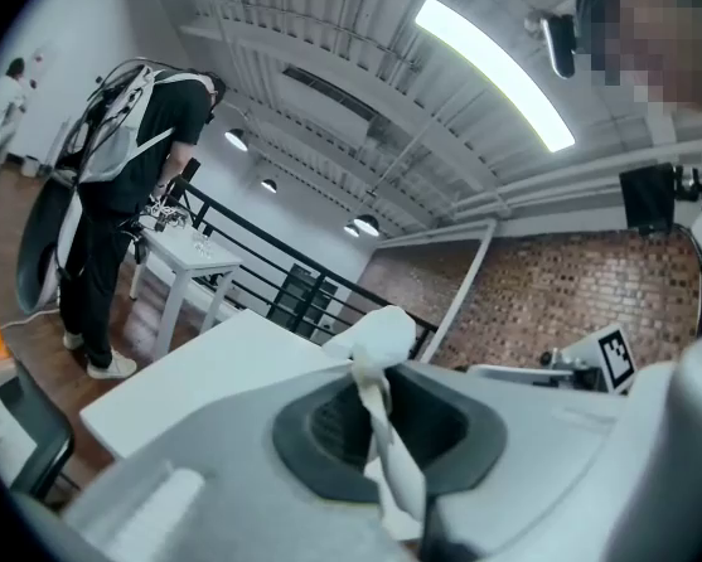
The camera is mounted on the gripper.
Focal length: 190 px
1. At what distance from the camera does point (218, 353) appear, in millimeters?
approximately 385 mm
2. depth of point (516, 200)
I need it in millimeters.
approximately 1401 mm
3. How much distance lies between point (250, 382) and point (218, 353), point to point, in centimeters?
approximately 10.0 cm
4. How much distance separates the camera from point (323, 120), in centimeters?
approximately 204.2 cm
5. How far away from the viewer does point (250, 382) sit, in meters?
approximately 0.368 m
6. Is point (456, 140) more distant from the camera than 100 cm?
yes
